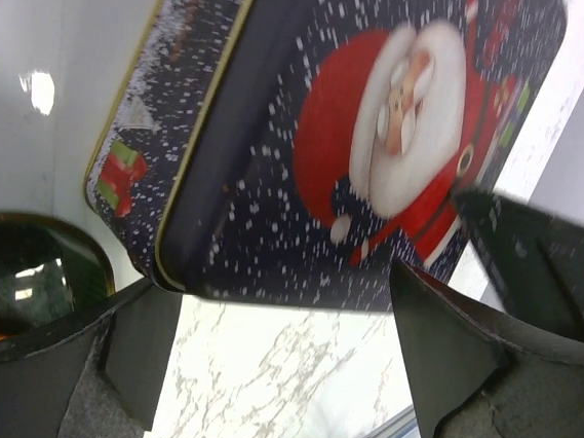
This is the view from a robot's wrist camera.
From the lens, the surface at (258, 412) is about 28 cm away.
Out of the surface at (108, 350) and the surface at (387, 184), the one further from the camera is the surface at (387, 184).
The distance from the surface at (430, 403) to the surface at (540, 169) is 46 cm.
